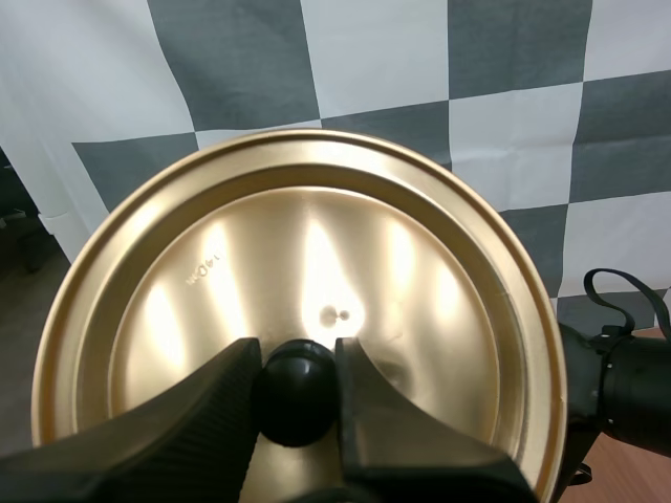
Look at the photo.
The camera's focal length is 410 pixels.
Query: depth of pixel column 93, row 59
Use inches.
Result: 17.4 in
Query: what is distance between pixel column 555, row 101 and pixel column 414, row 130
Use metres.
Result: 0.171 m
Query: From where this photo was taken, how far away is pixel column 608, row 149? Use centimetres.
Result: 51.0 cm
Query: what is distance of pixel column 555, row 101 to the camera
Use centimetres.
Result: 48.7 cm
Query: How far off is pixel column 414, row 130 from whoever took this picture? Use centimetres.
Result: 50.6 cm
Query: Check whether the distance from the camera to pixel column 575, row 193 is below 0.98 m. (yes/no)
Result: yes
